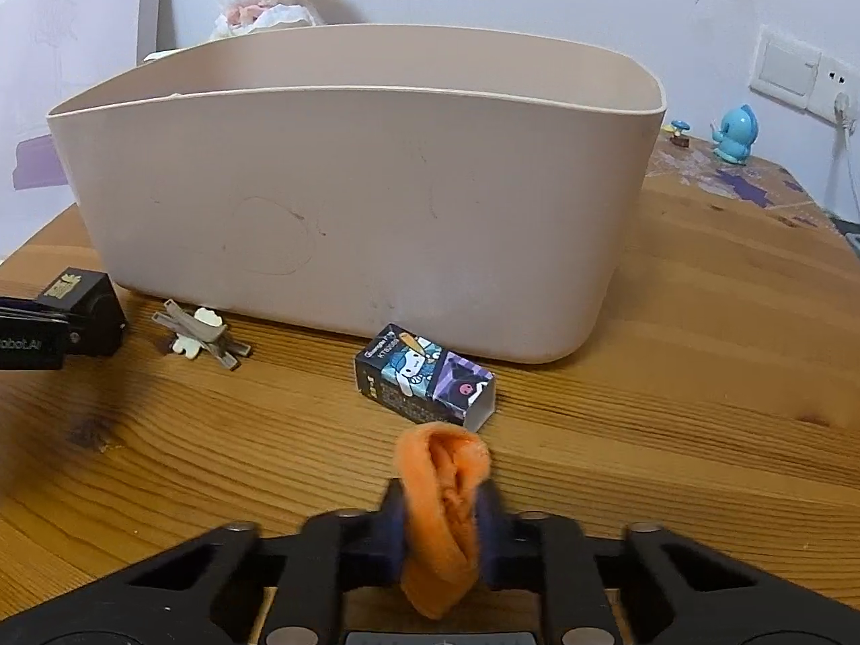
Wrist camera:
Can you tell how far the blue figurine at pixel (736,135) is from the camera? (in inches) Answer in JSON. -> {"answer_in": 17.7}
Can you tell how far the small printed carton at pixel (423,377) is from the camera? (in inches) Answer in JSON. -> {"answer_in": 7.2}
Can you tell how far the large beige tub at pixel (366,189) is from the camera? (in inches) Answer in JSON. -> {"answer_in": 6.2}
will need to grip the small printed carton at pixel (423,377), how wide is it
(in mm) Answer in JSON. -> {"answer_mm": 30}
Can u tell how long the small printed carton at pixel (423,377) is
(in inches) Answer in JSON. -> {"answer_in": 2.2}
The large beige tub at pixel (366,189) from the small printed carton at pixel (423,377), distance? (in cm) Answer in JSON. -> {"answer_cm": 7.0}
